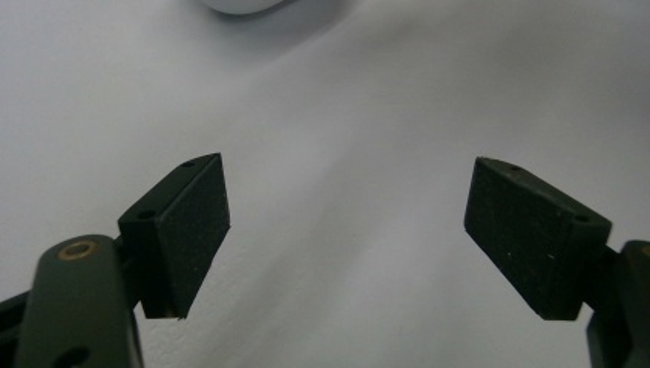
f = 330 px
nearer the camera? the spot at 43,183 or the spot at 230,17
The spot at 43,183.

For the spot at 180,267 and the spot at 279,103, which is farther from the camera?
The spot at 279,103.

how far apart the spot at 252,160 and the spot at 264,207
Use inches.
1.1 inches.

